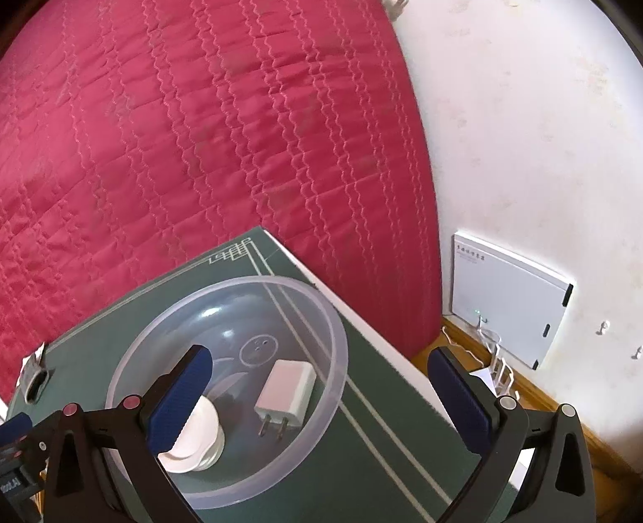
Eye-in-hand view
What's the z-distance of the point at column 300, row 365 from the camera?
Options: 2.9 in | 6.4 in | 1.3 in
6.4 in
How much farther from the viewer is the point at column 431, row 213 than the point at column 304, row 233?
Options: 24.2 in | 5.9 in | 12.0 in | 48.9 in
5.9 in
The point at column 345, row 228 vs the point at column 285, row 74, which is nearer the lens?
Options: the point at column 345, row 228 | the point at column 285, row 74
the point at column 285, row 74
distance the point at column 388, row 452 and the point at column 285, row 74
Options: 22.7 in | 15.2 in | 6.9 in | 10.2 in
22.7 in
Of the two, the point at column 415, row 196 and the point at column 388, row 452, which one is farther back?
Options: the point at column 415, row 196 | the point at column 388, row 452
the point at column 415, row 196
